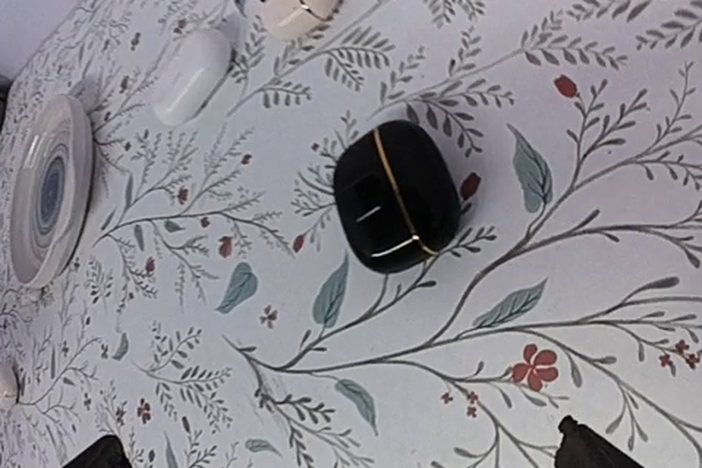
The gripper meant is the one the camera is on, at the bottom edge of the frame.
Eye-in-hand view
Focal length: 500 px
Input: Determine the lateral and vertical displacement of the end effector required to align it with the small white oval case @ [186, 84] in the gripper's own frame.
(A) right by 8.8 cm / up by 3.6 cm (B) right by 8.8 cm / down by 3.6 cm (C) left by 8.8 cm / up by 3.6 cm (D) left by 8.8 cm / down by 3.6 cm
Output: (C)
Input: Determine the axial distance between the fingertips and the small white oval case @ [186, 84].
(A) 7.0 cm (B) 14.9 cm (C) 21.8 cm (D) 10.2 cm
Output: (C)
